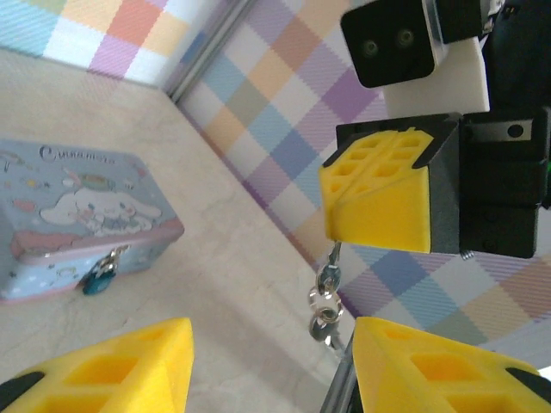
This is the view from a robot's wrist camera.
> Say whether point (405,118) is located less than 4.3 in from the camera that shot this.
no
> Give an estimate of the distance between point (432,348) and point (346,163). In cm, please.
9.5 cm
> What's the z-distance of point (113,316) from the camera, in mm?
342 mm
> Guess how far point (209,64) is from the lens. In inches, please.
33.6 in
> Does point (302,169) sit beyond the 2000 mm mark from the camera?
no
